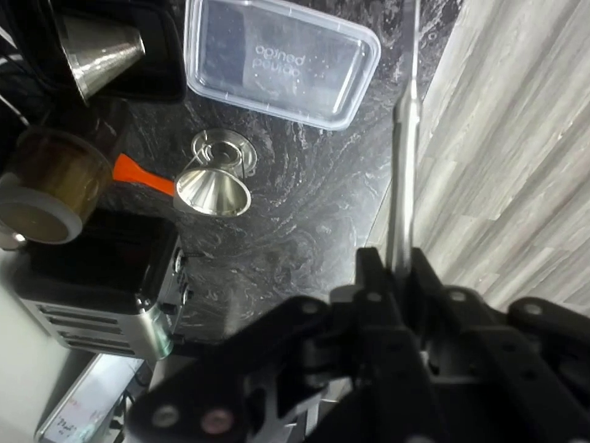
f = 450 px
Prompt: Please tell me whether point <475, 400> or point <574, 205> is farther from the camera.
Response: Point <574, 205>.

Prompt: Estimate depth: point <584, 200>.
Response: Around 196.0 cm.

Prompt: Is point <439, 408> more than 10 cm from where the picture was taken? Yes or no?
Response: No.

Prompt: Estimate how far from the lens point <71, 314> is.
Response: Around 81.2 cm.

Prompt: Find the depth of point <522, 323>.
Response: Around 11.6 cm.

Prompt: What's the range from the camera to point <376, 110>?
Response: Around 59.3 cm.

